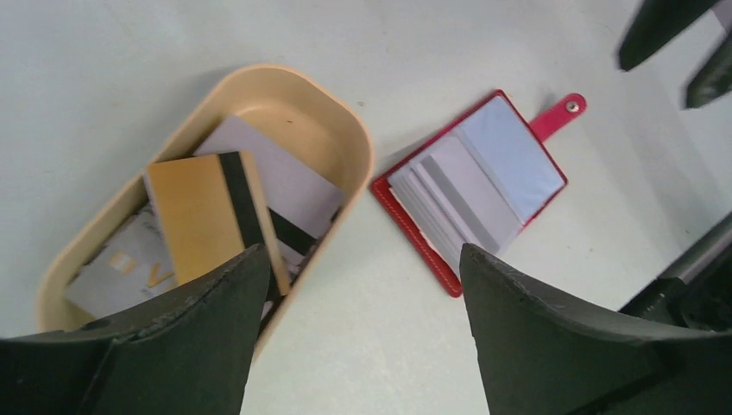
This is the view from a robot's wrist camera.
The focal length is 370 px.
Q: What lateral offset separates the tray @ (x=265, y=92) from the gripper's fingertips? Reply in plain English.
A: Probably 6cm left.
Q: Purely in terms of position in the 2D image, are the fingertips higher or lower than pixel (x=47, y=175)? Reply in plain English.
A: In the 2D image, the fingertips appear lower than pixel (x=47, y=175).
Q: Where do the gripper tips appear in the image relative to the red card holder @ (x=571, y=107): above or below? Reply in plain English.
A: In the image, the gripper tips are below the red card holder @ (x=571, y=107).
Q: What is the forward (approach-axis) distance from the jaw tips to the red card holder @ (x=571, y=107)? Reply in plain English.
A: 20cm more.
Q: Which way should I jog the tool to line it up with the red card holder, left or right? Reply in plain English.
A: Easy: right.
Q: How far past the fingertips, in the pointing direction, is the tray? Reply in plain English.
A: Around 13cm to go.
